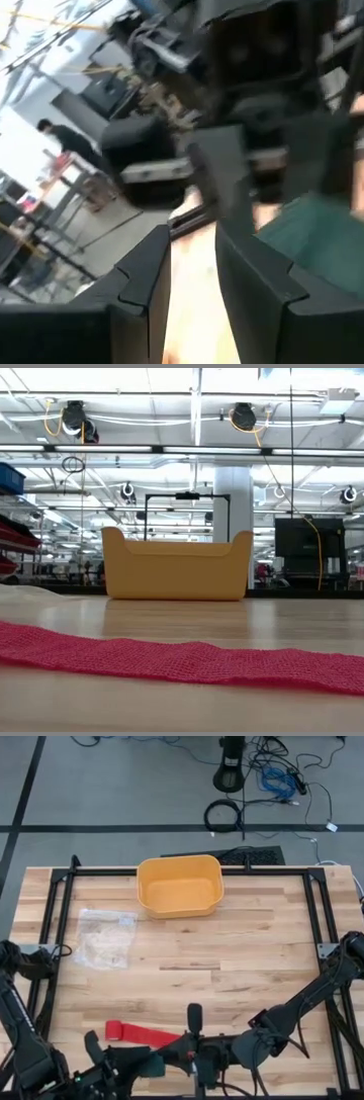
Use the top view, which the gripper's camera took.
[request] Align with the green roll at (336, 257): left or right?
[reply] right
